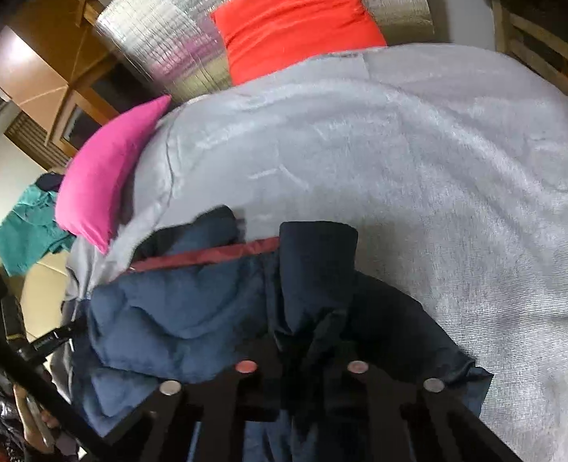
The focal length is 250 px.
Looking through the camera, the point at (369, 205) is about 0.209 meters away.
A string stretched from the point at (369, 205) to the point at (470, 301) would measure 0.118 meters.
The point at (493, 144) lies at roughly 0.165 meters from the camera.
